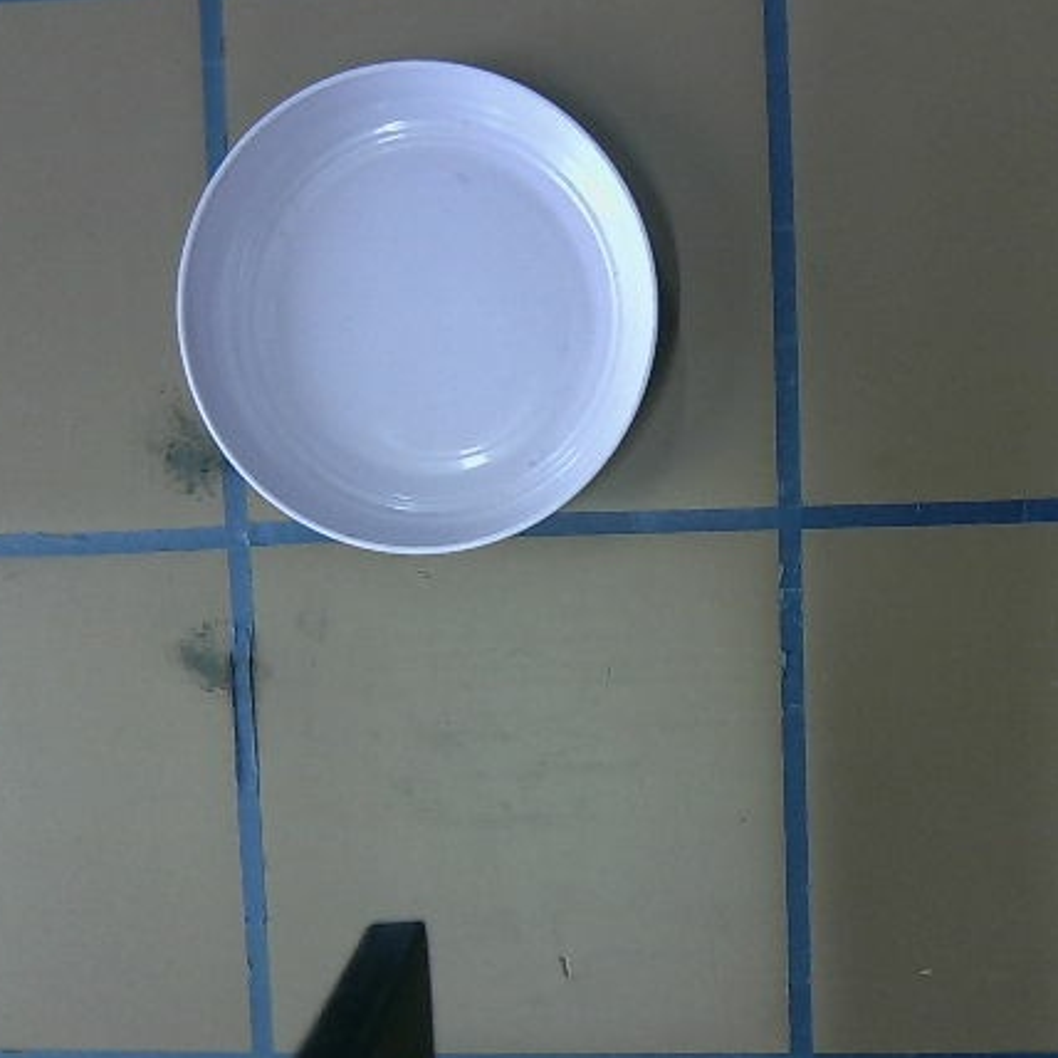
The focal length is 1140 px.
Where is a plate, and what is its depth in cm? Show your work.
Pixel: (418, 292)
Endpoints: (417, 63), (417, 552)
Apparent size = 552 - 63 = 489 px
True size ~ 19.8 cm
Distance from the camera = focal length * true size / apparent size = 1140 * 19.8 / 489 = 46.2 cm
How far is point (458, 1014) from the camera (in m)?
0.506
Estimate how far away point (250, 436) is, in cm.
47.9
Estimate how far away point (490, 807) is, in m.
0.500
